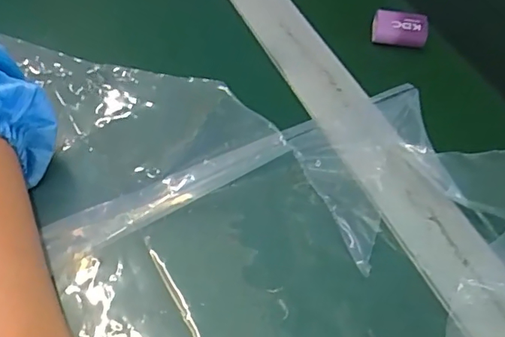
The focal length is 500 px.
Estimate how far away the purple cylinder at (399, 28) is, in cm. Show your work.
Endpoints: (371, 25), (428, 32)
True size ≈ 5.0 cm
Size in pixels = √((428 − 371)² + (32 − 25)²) = 57 px
Depth = focal length × true size / size in pixels = 500 × 5.0 / 57 = 43.9 cm
